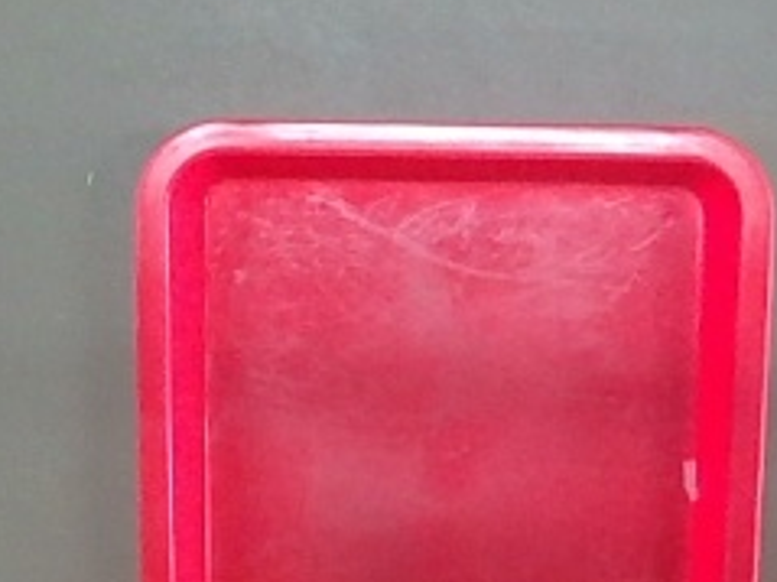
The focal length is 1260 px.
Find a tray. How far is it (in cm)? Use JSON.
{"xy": [450, 541], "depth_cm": 57.0}
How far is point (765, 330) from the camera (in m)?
0.532
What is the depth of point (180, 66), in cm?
54.7
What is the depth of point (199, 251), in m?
0.551
